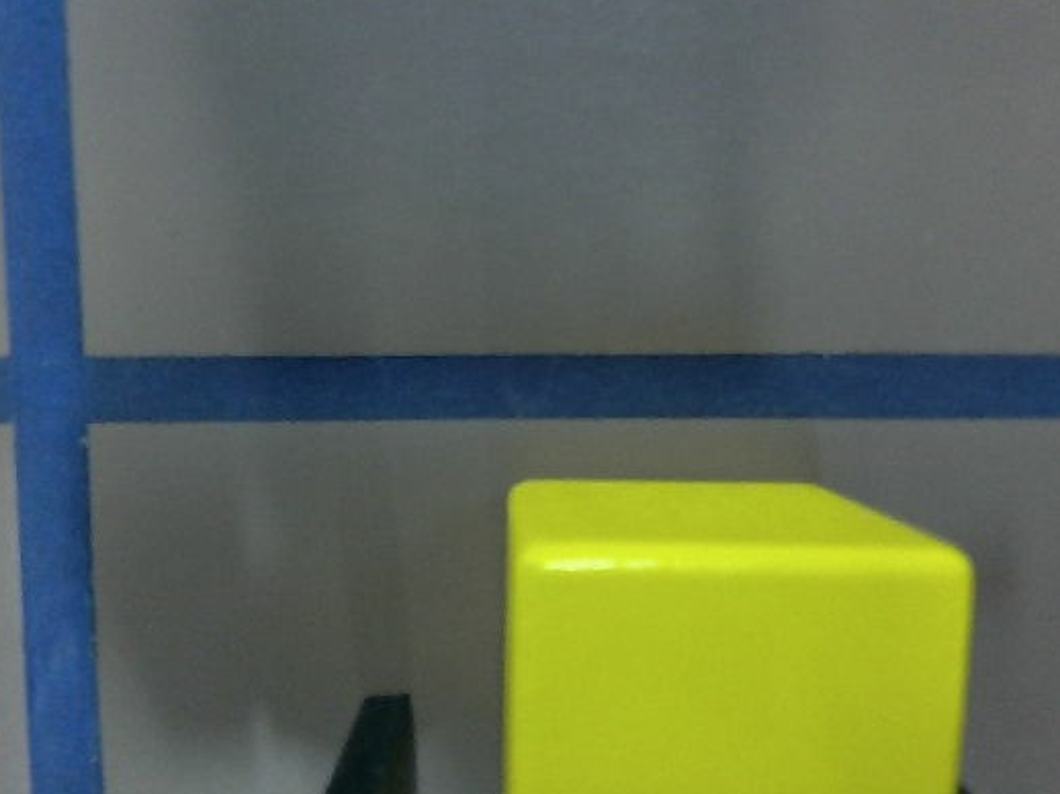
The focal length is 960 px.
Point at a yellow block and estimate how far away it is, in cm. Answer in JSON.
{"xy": [739, 655], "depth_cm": 10.6}
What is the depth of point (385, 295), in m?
0.156
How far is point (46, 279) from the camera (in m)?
0.153
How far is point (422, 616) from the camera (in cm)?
16.3
